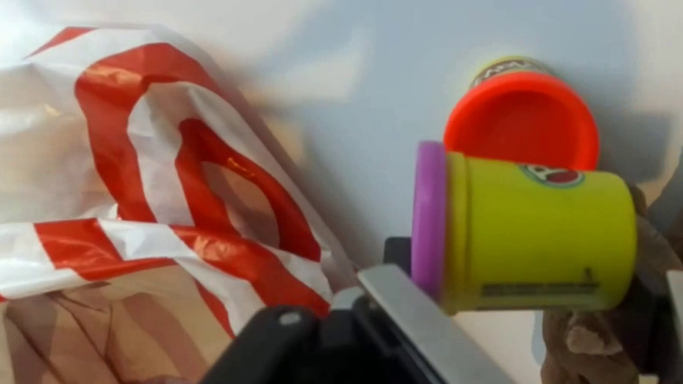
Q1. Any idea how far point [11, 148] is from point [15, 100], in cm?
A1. 2.0 cm

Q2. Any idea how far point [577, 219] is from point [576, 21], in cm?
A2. 11.0 cm

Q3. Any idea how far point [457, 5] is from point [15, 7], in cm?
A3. 19.2 cm

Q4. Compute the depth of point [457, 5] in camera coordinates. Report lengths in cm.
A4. 22.0 cm

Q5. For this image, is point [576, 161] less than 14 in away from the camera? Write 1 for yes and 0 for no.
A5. 1

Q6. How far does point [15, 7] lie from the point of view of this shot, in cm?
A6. 26.4 cm

